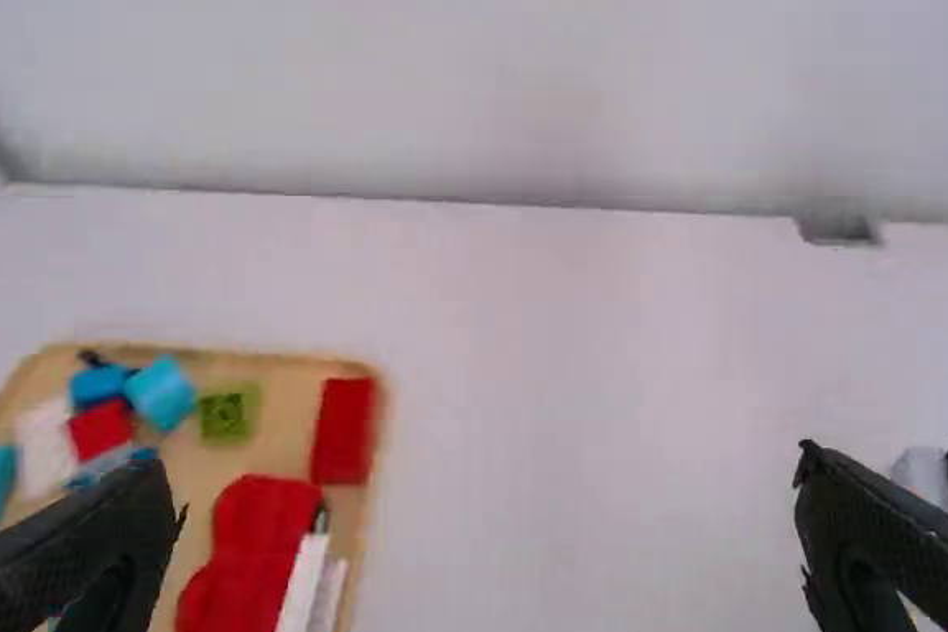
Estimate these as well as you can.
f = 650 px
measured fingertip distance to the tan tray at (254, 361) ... 40 centimetres.
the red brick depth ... 40 centimetres.
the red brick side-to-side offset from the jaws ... Left 9 centimetres.
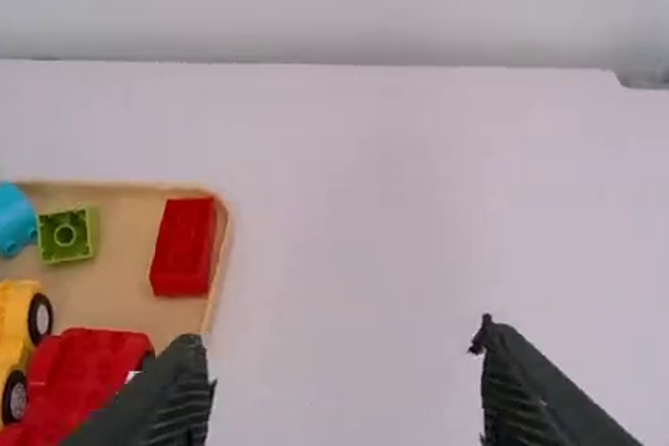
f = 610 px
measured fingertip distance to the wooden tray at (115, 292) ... 32 centimetres.
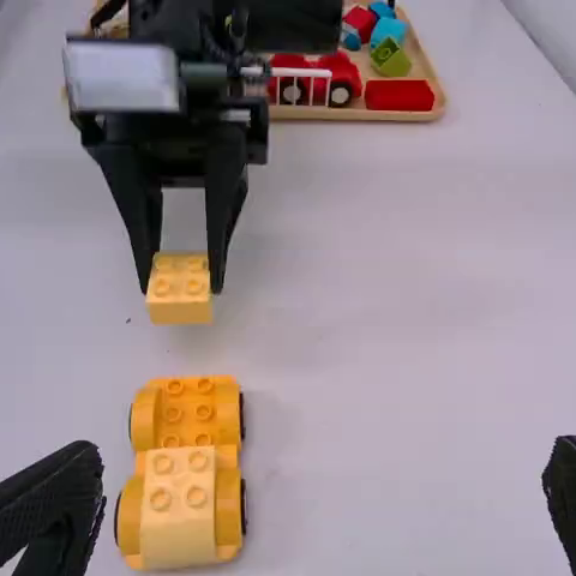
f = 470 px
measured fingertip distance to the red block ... 44 centimetres.
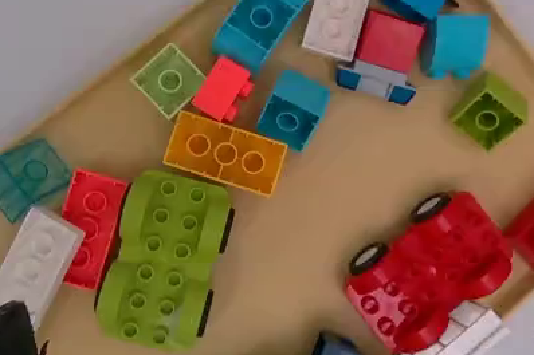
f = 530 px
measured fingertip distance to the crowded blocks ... 21 centimetres.
